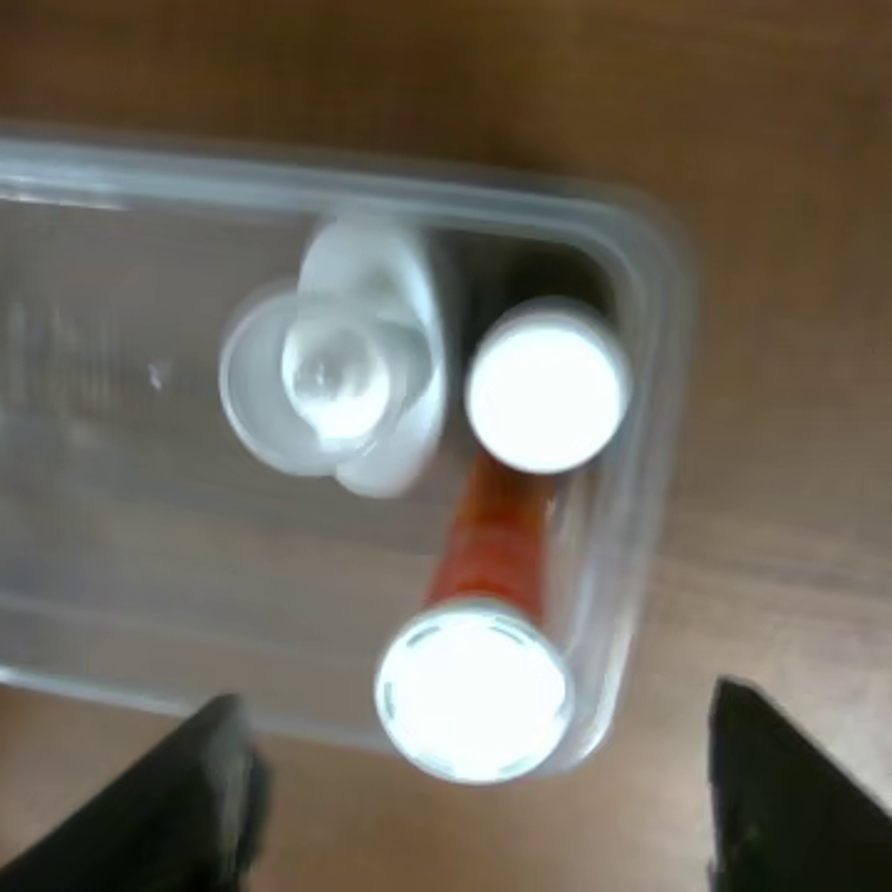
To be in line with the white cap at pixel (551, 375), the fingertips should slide 2.0 centimetres right.
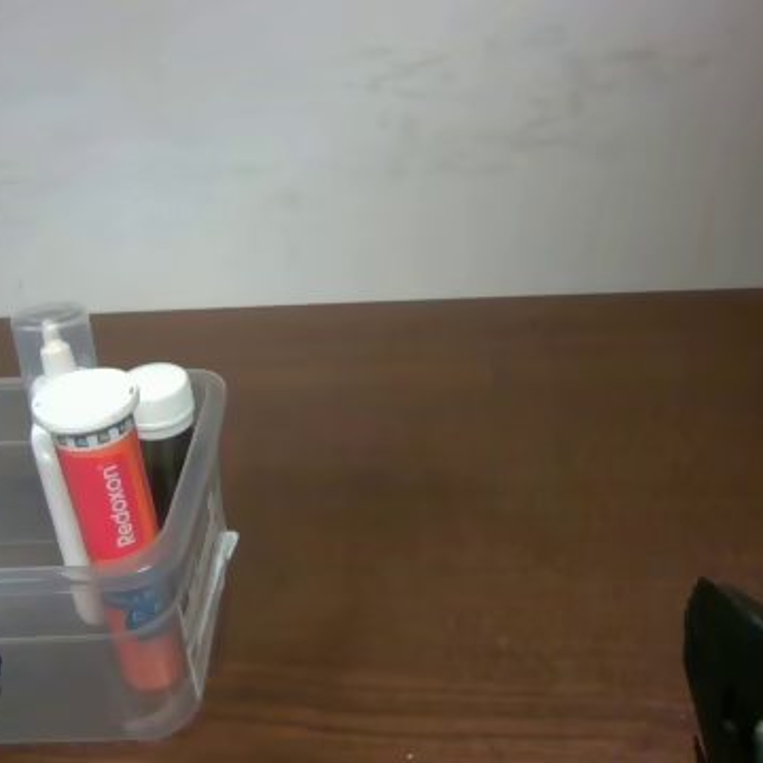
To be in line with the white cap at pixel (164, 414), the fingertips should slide 5.6 centimetres left.
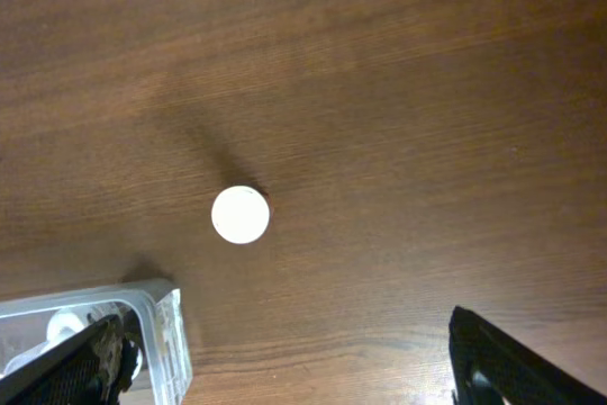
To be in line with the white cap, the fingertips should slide 1.9 centimetres left.
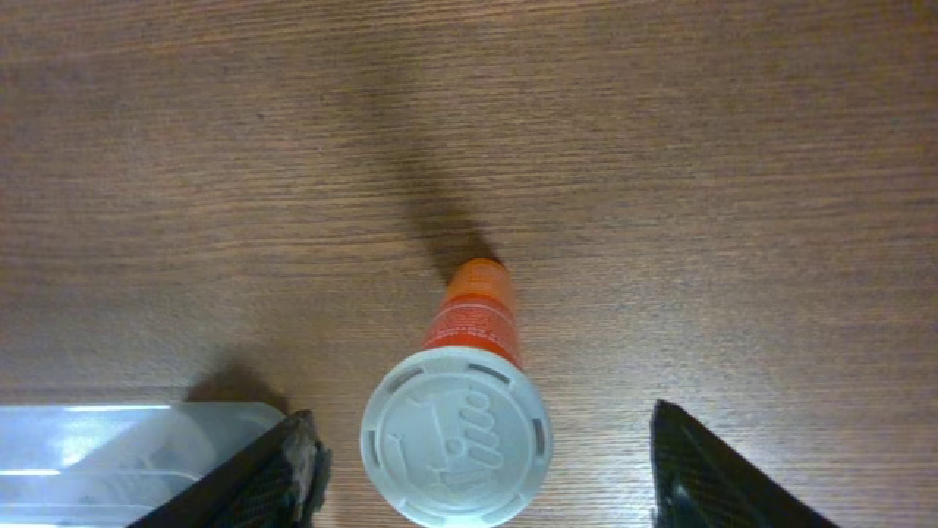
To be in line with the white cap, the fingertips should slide 0.1 centimetres left.
